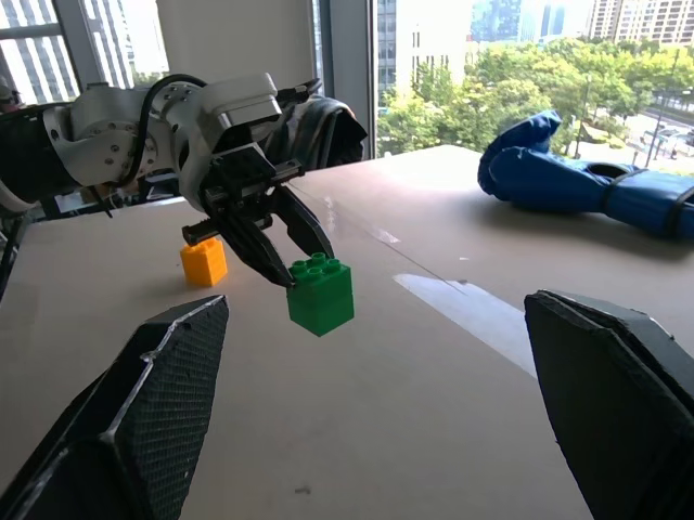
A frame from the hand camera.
Query: Under the convention that brightness falls off with distance from the lens in a depth image, which object shows up more dimly, the yellow cube seen at <203, 260> or the green cube seen at <321, 300>?
Result: the yellow cube
Query: Would it be a mistake to describe the yellow cube seen at <203, 260> as being to the right of the green cube seen at <321, 300> in this photo?
Result: yes
Query: If a point cloud filter discards everything beyond a cutoff distance, which of the yellow cube seen at <203, 260> or the green cube seen at <321, 300> could survive while the other is cut?
Result: the green cube
